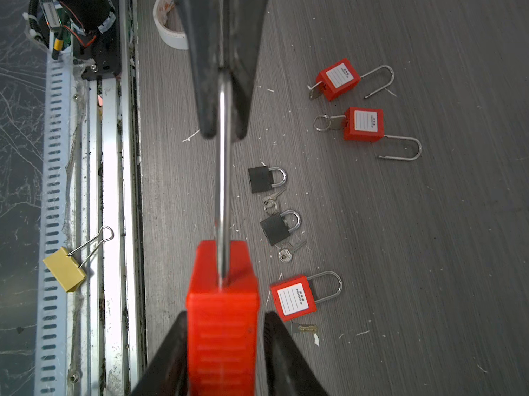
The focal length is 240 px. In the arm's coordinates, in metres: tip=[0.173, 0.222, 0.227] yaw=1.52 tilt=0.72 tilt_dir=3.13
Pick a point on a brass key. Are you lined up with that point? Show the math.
Brass key: pixel (306, 328)
Spot straight below the gripper: (226, 322)
Gap right in the image ≈ 0.091 m
Gap up in the image ≈ -0.060 m
Image right, in the arm's axes = (cos(yaw), sin(yaw)) = (cos(1.52), sin(1.52)) = (0.051, 0.999)
Image up, in the arm's axes = (-sin(yaw), cos(yaw)) = (-0.999, 0.051)
Move = gap right * image right + gap up * image up = 0.091 * (0.051, 0.999) + (-0.060) * (-0.999, 0.051) = (0.065, 0.088) m
Target = tip + move = (0.173, 0.222) + (0.065, 0.088) = (0.238, 0.310) m
Length of the move = sqrt(0.065^2 + 0.088^2) = 0.109 m
Lined up (within 0.02 m)? 0.109 >= 0.02, so no
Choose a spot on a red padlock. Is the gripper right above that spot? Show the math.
Red padlock: pixel (222, 303)
Spot straight below the gripper: (226, 322)
Gap right in the image ≈ 0.000 m
Gap up in the image ≈ 0.013 m
Image right, in the arm's axes = (cos(yaw), sin(yaw)) = (cos(1.52), sin(1.52)) = (0.051, 0.999)
Image up, in the arm's axes = (-sin(yaw), cos(yaw)) = (-0.999, 0.051)
Move = gap right * image right + gap up * image up = 0.000 * (0.051, 0.999) + 0.013 * (-0.999, 0.051) = (-0.013, 0.001) m
Target = tip + move = (0.173, 0.222) + (-0.013, 0.001) = (0.160, 0.223) m
Length of the move = sqrt((-0.013)^2 + 0.001^2) = 0.013 m
Lined up (within 0.02 m)? 0.013 < 0.02, so yes
